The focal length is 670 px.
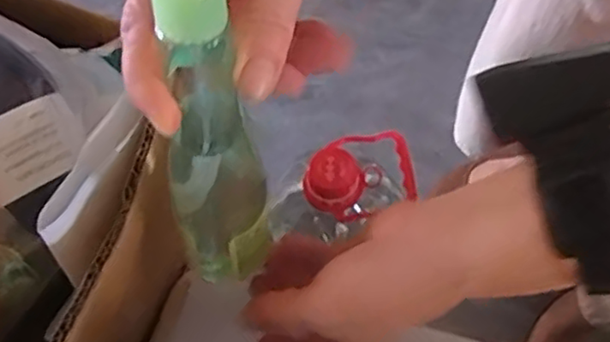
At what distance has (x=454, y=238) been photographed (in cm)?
28.8

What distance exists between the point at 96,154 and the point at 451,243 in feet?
0.553

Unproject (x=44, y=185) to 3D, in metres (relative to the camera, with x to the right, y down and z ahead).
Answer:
(-0.130, 0.007, 0.343)

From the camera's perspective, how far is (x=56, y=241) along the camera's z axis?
0.307m

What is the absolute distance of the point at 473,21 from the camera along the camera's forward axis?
3.831 feet

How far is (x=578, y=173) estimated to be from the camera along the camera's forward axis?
265 mm

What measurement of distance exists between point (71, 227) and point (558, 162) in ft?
0.705

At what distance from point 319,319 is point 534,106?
13.4cm

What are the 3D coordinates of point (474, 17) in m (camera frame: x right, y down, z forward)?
(0.300, -0.272, 1.168)

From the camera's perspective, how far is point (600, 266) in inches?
10.31

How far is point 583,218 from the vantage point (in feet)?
0.858

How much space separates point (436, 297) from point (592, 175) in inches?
3.32

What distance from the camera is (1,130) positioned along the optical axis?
33.7 centimetres

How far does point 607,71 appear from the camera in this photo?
0.273 m

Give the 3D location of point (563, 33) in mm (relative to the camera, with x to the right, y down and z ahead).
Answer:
(208, -110, 529)

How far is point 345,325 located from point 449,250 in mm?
58

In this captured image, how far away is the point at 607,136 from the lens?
0.265m

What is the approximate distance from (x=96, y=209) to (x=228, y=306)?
132 millimetres
